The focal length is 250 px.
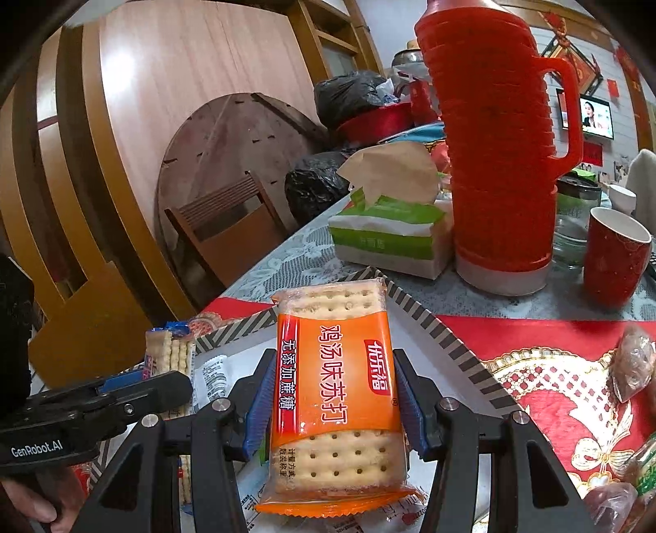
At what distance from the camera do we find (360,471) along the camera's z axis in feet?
0.261

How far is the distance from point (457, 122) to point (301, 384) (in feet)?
0.784

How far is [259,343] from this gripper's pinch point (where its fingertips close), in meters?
0.141

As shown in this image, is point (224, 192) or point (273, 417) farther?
point (224, 192)

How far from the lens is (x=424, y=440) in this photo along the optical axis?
6.4 cm

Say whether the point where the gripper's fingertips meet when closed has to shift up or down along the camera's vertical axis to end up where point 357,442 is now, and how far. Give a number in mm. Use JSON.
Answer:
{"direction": "down", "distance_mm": 23}

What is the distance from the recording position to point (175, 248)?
716mm

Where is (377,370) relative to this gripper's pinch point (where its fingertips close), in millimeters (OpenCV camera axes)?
(20, -2, -24)

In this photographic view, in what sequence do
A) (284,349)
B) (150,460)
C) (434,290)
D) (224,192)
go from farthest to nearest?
(224,192)
(434,290)
(284,349)
(150,460)

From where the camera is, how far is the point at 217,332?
0.758 ft

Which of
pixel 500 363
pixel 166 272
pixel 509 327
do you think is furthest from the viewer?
pixel 166 272

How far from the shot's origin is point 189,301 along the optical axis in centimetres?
75.2

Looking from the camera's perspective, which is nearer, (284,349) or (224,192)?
(284,349)

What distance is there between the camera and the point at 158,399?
95 mm

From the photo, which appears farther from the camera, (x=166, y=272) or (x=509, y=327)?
(x=166, y=272)

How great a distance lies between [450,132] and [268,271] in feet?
1.128

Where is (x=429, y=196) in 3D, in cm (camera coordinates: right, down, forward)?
(11.6, -11.1, 26.4)

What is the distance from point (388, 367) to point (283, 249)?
1.360 ft

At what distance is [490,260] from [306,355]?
0.680 feet

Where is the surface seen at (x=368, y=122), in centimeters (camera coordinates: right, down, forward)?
(19.1, -83.1, 103.5)

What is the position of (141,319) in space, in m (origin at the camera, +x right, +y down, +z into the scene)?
(-0.520, 0.078, 0.553)

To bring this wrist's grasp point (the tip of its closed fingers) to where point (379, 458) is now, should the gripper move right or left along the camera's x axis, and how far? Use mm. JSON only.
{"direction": "right", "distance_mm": 18}

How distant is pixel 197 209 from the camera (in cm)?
67.6

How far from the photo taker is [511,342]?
6.70 inches

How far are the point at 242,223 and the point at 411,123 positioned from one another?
0.967m

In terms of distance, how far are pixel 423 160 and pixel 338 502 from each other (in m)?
0.307

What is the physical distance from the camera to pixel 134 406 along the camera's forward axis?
8.1 centimetres
